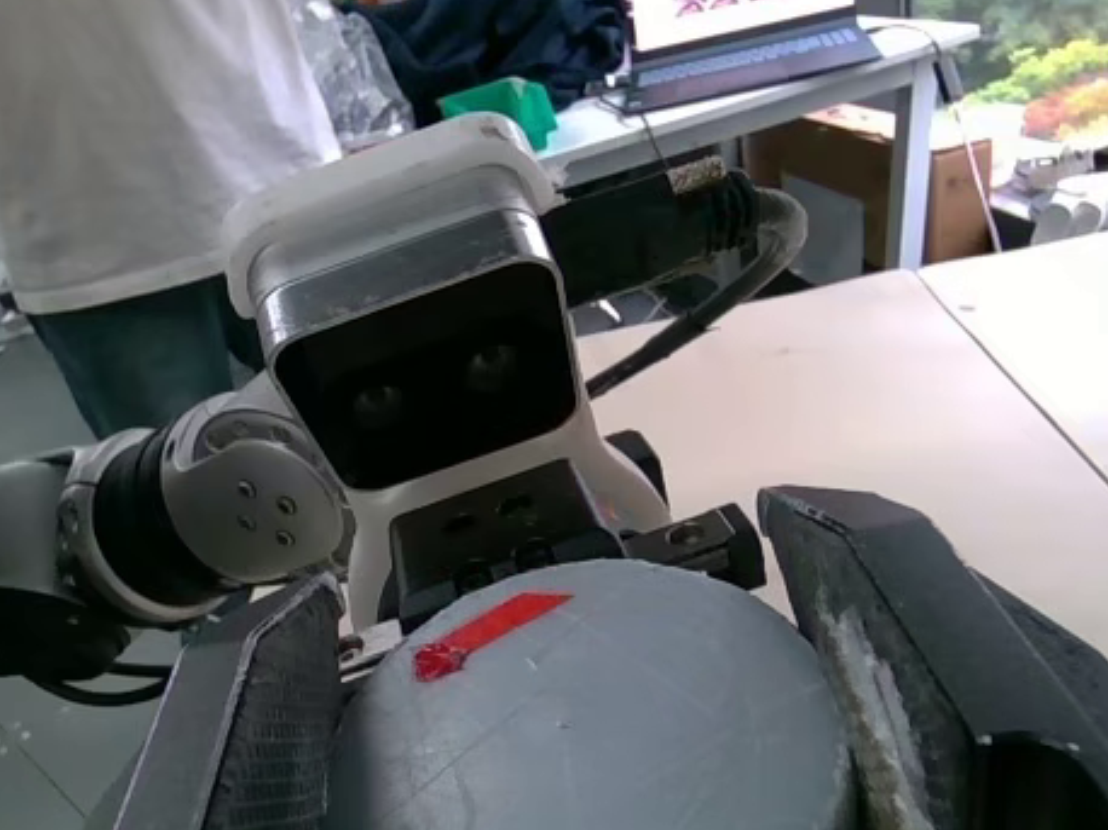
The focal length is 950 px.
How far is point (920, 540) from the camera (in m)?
0.07
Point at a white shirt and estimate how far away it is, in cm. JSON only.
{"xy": [131, 90], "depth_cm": 92.5}
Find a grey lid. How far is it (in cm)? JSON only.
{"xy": [610, 807], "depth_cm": 7.8}
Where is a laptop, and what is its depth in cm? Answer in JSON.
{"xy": [729, 20], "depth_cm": 136.4}
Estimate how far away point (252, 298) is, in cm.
15.3
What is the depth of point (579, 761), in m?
0.08
